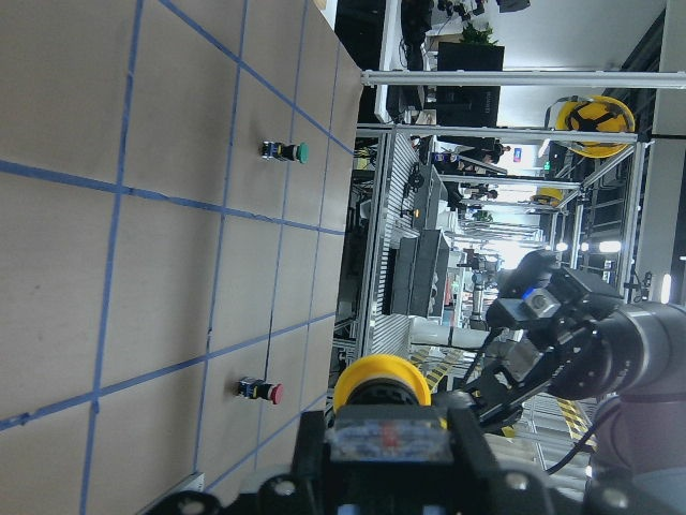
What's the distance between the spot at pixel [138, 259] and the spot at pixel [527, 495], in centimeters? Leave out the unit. 60.4
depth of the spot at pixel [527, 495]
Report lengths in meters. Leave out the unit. 0.107
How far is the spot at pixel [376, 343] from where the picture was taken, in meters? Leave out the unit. 2.289
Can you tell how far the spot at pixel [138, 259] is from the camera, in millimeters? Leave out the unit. 627
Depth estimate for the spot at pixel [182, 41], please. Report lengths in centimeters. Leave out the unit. 65.7
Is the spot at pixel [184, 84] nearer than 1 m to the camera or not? Yes
